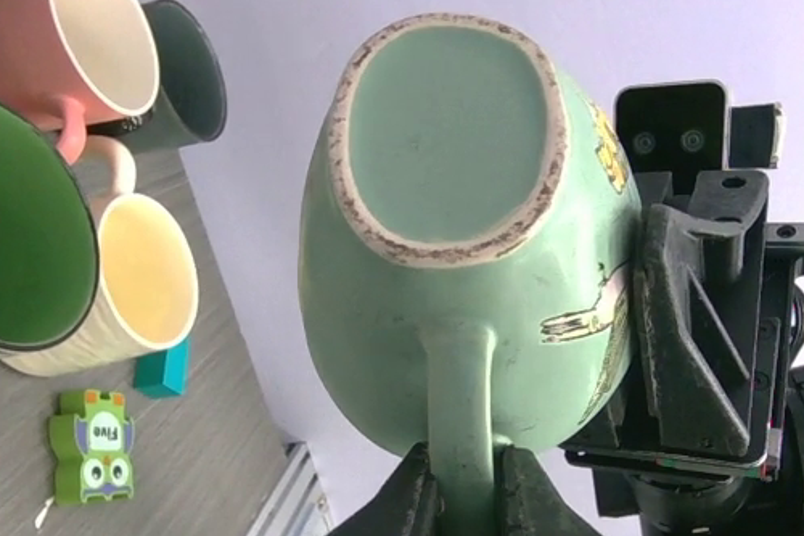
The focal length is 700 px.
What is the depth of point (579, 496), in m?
0.750
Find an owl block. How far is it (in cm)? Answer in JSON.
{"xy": [92, 425], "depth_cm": 42.8}
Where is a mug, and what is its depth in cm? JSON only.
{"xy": [470, 198], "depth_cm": 11.6}
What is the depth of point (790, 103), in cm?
56.2
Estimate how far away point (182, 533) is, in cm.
53.3
